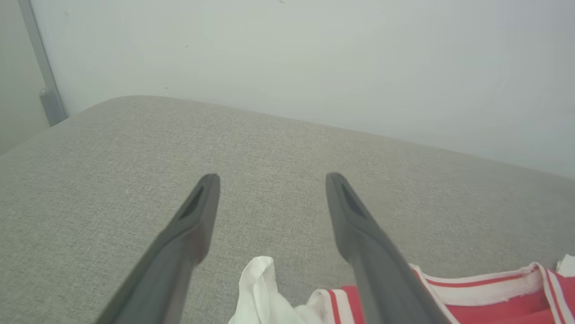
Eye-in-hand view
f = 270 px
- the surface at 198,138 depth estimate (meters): 0.367
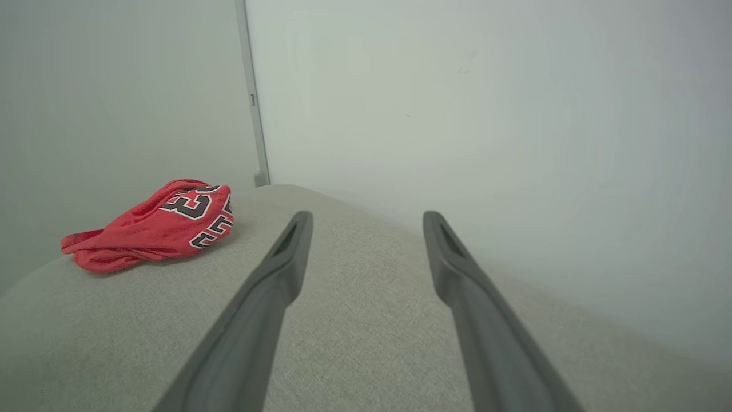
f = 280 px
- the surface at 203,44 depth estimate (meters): 0.807
